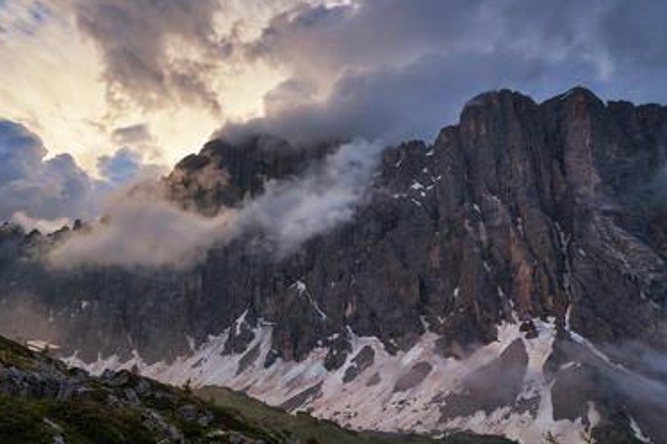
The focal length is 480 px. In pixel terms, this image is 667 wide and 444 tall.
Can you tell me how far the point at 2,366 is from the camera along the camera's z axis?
47.8 meters

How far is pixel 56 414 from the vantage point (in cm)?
3313

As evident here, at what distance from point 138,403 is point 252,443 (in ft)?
90.4

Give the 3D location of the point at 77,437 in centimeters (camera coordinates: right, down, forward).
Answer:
(-1825, 1541, 3070)

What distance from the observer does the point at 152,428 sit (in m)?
41.4

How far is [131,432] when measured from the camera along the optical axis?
117 ft

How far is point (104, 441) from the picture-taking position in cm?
3266

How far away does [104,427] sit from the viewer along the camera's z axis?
33.7 metres

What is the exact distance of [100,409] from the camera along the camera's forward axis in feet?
123

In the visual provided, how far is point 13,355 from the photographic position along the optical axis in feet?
231

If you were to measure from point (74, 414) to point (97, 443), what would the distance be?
12.2 feet

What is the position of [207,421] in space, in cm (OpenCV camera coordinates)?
(-2105, 3320, 7468)

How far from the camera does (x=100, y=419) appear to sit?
34425 mm

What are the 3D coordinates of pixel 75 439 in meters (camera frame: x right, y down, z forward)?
(-18.08, 15.28, 30.17)
